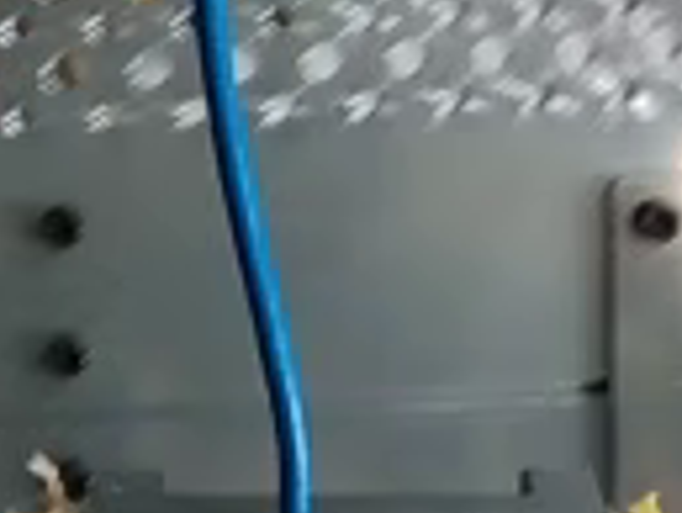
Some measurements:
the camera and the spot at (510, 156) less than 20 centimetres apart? No
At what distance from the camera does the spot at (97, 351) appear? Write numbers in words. Thirty-seven centimetres
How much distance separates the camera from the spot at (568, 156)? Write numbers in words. Thirty-eight centimetres
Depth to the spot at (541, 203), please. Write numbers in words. Thirty-eight centimetres
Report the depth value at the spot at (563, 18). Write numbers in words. Thirty-seven centimetres
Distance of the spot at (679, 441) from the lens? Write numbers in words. Thirty-eight centimetres
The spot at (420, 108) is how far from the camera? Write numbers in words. Thirty-seven centimetres
